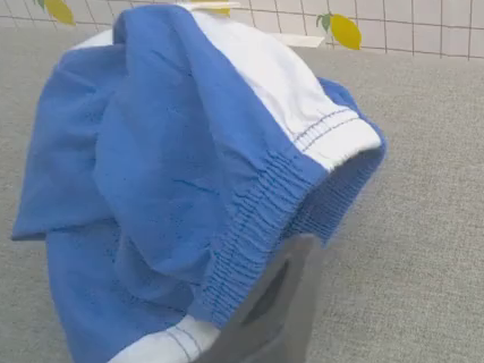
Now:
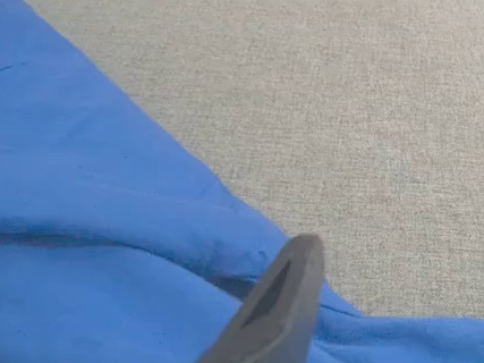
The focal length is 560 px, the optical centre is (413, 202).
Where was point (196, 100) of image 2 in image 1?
[464, 206]
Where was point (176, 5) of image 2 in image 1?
[429, 109]
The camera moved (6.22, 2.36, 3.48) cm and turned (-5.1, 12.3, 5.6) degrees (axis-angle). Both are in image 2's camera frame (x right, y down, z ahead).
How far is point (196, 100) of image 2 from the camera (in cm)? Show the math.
Match in image 1: (464, 206)
Lens distortion: small
Corrected for the turn = (464, 206) rotated by (5.1, -12.3, -5.6) degrees = (341, 157)
Shift in x = 341 − 196 = 145 px
Pixels from centre = 341 − 413 = -72 px
Depth = (focal length × move right − pixels from centre × move ahead) ÷ shift = (560 × 6.22 − (-72) × 3.48) ÷ 145 = (3483.2 − (-250.56)) ÷ 145 = 3733.76 ÷ 145 = 25.8 cm
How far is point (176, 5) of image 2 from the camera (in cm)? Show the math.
Match in image 1: (429, 109)
Lens distortion: small
Corrected for the turn = (429, 109) rotated by (5.1, -12.3, -5.6) degrees = (295, 59)
Shift in x = 295 − 176 = 119 px
Pixels from centre = 295 − 413 = -118 px
Depth = (focal length × move right − pixels from centre × move ahead) ÷ shift = (560 × 6.22 − (-118) × 3.48) ÷ 119 = (3483.2 − (-410.64)) ÷ 119 = 3893.84 ÷ 119 = 32.7 cm
